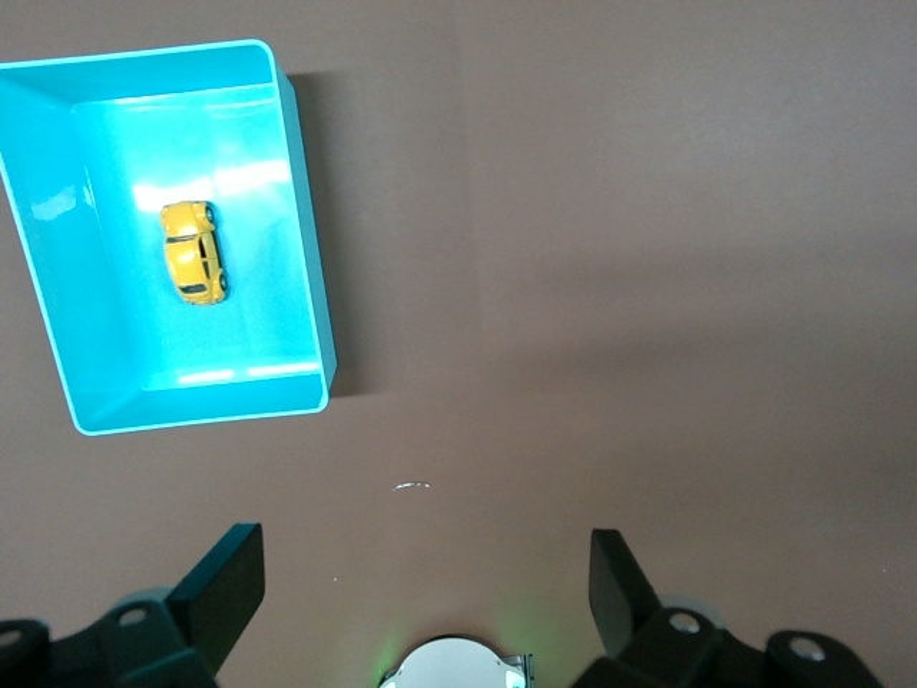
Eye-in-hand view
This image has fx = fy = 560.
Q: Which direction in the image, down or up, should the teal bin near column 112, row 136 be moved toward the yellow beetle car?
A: Down.
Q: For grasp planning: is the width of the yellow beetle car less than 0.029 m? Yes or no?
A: No.
